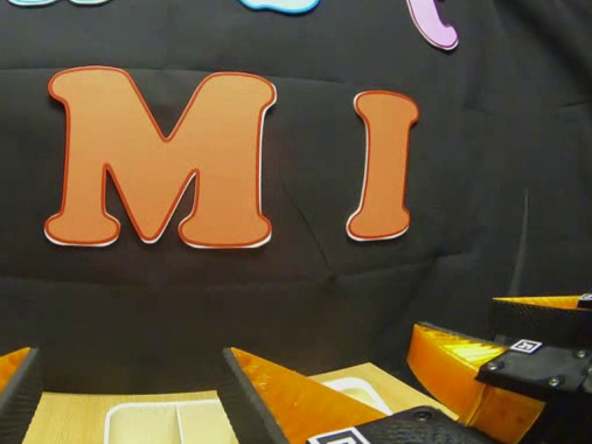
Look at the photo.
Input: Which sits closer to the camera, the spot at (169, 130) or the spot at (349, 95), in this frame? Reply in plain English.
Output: The spot at (169, 130) is in front.
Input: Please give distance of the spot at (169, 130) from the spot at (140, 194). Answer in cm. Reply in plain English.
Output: It comes to 12.7 cm.
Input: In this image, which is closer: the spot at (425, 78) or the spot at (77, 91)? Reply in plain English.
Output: The spot at (77, 91) is nearer.
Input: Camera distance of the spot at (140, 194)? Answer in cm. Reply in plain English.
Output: It's 54.3 cm away.
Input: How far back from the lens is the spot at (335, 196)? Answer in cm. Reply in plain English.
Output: Somewhere near 65.0 cm.
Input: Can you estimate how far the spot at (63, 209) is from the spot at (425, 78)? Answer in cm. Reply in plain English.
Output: Around 73.3 cm, point to point.
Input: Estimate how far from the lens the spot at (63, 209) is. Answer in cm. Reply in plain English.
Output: The depth is 50.3 cm.
